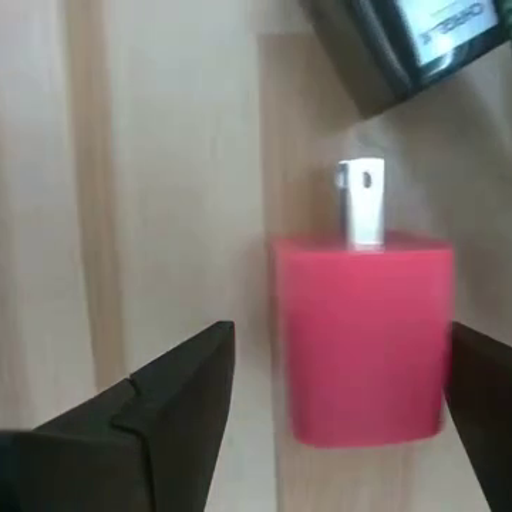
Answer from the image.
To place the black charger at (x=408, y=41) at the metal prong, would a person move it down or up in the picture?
Down
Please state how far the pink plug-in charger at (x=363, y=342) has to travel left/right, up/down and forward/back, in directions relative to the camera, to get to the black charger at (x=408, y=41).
7 mm right, 53 mm up and 8 mm back
